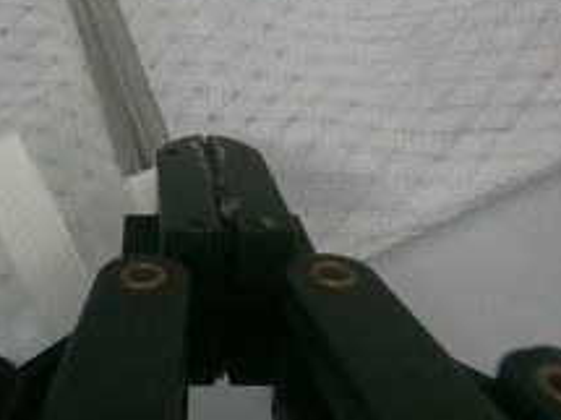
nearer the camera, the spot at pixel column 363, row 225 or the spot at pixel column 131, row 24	the spot at pixel column 363, row 225
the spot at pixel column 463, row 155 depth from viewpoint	11.7 centimeters
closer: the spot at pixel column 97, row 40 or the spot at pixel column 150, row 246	the spot at pixel column 150, row 246
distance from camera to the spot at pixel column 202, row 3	13.1 centimeters
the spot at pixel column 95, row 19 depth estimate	11.9 centimeters
